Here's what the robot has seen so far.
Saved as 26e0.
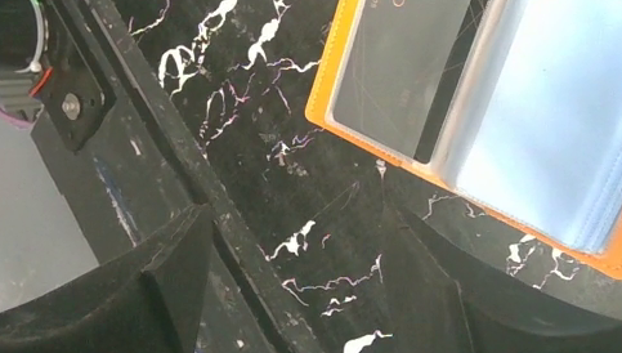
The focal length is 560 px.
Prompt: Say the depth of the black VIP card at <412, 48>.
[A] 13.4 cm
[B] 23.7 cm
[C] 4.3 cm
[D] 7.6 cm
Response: B

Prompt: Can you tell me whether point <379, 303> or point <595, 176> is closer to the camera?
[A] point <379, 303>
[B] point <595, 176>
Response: B

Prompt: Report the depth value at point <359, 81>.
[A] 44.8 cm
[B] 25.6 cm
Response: B

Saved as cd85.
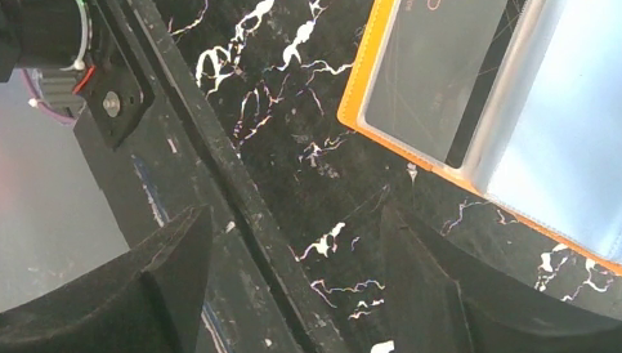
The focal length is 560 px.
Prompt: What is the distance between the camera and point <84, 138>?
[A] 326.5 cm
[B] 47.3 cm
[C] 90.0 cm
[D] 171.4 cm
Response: B

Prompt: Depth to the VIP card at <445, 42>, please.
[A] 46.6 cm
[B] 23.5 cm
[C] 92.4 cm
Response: B

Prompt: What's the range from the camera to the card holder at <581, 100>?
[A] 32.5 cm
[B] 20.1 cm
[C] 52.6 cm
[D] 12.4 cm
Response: B

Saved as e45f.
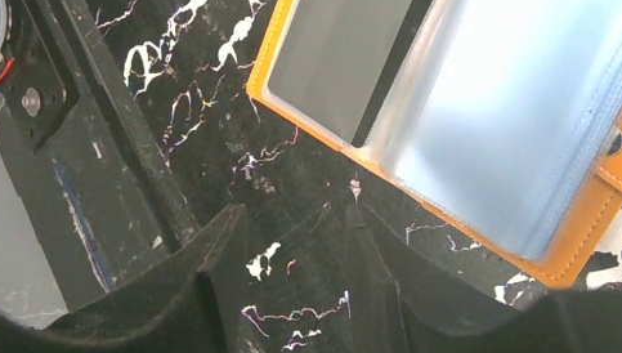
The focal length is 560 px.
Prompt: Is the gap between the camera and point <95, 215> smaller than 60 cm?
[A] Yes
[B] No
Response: A

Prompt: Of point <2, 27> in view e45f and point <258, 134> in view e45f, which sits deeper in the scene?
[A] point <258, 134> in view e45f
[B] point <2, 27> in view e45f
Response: B

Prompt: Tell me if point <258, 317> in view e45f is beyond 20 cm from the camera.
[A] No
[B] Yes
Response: B

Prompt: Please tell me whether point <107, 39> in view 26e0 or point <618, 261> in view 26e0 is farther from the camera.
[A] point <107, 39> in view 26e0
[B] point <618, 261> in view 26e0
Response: A

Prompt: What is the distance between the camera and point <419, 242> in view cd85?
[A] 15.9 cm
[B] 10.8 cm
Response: B

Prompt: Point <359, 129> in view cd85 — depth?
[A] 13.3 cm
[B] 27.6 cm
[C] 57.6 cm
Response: B

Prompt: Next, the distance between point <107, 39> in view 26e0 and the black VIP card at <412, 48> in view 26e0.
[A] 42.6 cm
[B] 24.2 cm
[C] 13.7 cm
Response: B

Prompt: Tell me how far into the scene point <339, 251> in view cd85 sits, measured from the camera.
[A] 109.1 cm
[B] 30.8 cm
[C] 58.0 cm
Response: B

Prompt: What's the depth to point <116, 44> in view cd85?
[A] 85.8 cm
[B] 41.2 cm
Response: B

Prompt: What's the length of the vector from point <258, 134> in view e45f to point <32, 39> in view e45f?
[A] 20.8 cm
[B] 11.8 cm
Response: A

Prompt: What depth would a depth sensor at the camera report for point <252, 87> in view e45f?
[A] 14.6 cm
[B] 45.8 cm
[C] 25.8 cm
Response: C

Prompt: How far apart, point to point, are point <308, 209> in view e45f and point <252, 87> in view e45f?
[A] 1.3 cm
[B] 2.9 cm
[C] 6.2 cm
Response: C

